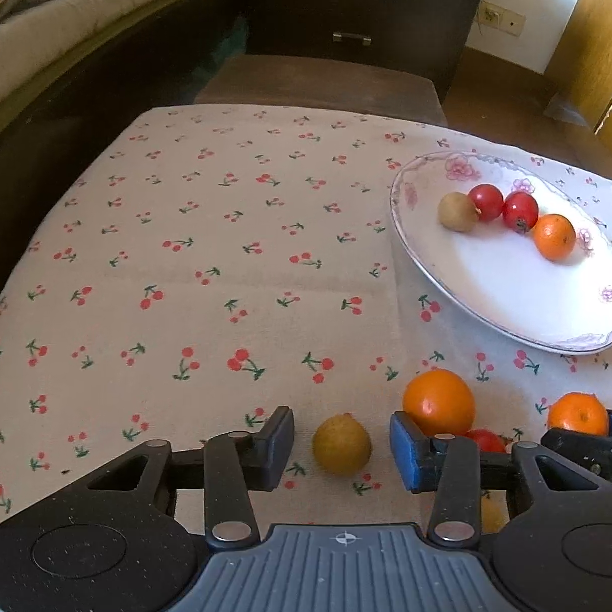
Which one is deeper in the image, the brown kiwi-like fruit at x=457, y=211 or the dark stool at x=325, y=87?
The dark stool
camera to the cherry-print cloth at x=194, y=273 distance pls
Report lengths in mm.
207 millimetres
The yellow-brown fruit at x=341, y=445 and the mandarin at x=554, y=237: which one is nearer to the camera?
The yellow-brown fruit
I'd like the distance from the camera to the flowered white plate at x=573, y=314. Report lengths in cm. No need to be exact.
23 centimetres
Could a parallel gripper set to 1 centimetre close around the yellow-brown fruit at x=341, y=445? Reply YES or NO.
NO
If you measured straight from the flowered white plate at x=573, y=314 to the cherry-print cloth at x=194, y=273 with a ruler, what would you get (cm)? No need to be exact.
25 centimetres
